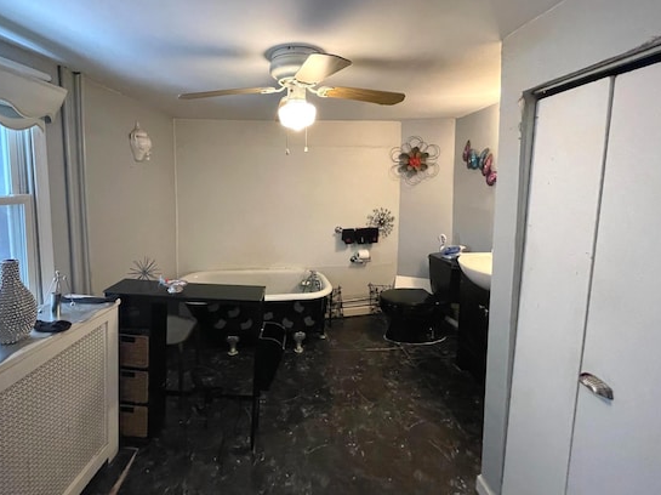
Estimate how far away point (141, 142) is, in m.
2.582
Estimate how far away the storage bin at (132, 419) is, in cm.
185.0
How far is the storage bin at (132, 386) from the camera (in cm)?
183.8
